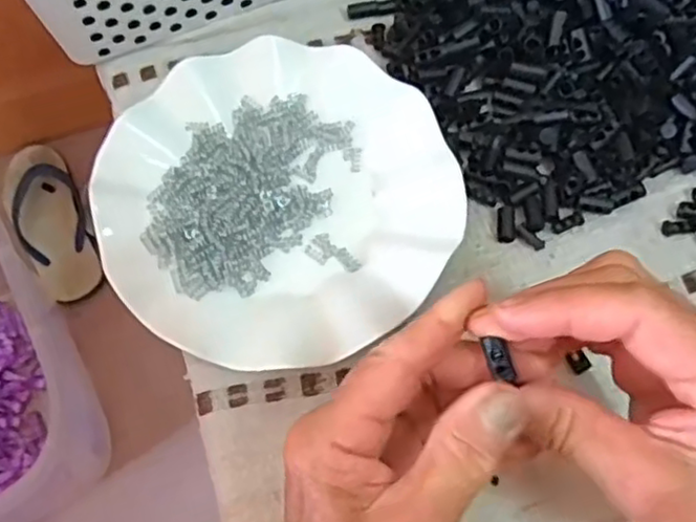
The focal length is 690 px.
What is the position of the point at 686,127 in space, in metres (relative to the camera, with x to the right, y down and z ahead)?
(0.177, -0.071, 0.376)

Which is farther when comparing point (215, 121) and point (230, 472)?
point (215, 121)

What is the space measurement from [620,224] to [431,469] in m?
0.199

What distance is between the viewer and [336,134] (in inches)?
15.05

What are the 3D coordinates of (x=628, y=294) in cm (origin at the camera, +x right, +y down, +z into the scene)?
(9.1, 1.1, 23.4)

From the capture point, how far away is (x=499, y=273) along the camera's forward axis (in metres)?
0.361

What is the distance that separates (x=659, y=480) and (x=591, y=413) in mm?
29

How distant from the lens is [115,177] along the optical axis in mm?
358

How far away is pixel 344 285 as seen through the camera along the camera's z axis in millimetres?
348

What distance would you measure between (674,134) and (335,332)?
21.1 cm

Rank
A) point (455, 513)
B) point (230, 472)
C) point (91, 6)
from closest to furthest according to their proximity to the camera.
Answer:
point (455, 513) < point (230, 472) < point (91, 6)

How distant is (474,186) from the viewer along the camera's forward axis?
37.7 cm

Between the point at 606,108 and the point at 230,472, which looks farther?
the point at 606,108

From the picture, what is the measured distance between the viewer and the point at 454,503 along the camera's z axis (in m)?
0.231

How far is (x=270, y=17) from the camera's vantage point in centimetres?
41.8

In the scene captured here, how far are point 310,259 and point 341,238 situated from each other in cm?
2.0

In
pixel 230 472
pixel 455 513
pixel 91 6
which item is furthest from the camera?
pixel 91 6

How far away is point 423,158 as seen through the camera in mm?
368

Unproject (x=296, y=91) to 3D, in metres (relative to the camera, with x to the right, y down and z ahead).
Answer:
(-0.030, -0.097, 0.387)

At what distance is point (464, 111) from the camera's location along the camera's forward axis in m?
0.390

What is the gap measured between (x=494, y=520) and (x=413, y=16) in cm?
27.3

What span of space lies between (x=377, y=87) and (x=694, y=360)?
22.1 cm

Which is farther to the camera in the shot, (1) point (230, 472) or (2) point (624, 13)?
(2) point (624, 13)
